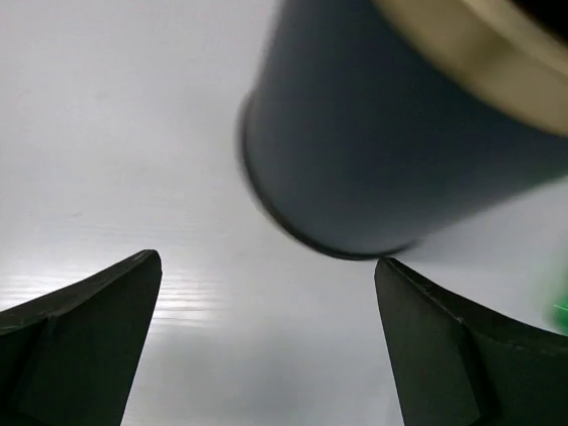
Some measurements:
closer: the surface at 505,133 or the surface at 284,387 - The surface at 505,133
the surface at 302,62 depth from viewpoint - 210 millimeters
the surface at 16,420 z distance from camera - 72 millimeters
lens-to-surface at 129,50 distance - 389 millimeters
